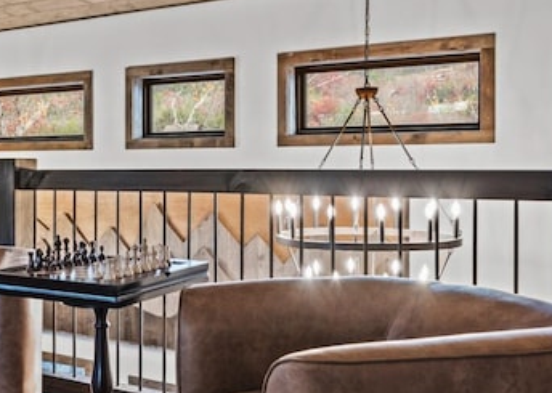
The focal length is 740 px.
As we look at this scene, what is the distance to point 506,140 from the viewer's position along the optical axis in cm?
449

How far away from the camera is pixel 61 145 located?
6013mm

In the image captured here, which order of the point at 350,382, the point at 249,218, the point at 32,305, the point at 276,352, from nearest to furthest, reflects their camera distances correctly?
the point at 350,382, the point at 276,352, the point at 32,305, the point at 249,218

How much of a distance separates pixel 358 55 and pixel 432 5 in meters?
0.54

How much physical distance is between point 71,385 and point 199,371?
1344 millimetres

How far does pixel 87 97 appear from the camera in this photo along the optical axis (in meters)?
5.85

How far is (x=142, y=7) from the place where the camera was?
18.1 ft

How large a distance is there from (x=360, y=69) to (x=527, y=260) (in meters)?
1.62

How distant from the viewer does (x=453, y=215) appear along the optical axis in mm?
2879

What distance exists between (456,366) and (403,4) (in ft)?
12.3

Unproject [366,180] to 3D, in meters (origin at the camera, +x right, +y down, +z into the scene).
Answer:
(0.30, -0.05, 2.52)

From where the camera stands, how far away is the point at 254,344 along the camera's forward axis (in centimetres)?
196

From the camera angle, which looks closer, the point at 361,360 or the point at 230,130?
the point at 361,360

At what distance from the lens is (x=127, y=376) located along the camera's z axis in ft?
18.7

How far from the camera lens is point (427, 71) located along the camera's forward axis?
4.87m

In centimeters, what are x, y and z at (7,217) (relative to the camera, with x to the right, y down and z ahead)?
(-119, 9, 316)

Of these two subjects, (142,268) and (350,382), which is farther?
(142,268)

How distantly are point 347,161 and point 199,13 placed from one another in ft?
5.08

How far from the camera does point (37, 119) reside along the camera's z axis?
6289 mm

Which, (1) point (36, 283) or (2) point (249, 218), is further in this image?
(2) point (249, 218)

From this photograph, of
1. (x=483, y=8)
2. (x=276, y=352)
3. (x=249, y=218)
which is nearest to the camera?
(x=276, y=352)

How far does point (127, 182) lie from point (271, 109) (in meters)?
2.43

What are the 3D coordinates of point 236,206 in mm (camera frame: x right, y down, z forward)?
(-291, 70, 5408)
